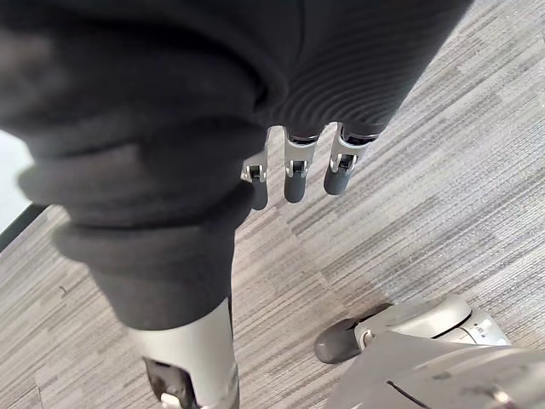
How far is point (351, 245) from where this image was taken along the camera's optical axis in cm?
52.4

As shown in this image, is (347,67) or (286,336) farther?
(286,336)

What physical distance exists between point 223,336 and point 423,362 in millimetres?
174

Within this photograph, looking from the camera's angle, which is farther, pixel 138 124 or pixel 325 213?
pixel 325 213

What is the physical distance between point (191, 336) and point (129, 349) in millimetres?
694

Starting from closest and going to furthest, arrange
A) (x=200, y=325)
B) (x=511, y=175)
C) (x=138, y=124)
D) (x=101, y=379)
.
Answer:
(x=138, y=124)
(x=200, y=325)
(x=511, y=175)
(x=101, y=379)

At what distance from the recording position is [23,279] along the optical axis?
78.0 centimetres

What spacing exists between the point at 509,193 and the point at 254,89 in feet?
1.96

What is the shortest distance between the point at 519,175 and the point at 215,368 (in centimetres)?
61.6

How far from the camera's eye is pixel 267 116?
0.07 metres

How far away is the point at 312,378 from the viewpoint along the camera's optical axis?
1.644 ft

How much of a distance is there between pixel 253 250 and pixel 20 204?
2.562 ft

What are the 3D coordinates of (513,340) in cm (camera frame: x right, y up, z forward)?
(41.3, -21.0, 42.0)

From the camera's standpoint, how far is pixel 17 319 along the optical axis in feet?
2.49

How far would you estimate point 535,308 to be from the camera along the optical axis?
1.380 feet

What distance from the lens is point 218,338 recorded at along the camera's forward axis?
0.264ft

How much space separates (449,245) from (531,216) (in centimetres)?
14.4

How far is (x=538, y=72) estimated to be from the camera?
471 millimetres

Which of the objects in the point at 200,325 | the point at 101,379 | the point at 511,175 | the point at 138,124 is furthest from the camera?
the point at 101,379

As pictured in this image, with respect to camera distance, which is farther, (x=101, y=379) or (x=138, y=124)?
(x=101, y=379)

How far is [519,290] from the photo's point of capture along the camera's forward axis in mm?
433

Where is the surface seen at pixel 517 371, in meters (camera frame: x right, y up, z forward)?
(0.134, -0.084, 0.133)

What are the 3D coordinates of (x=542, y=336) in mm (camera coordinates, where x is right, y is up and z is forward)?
(453, -202, 409)
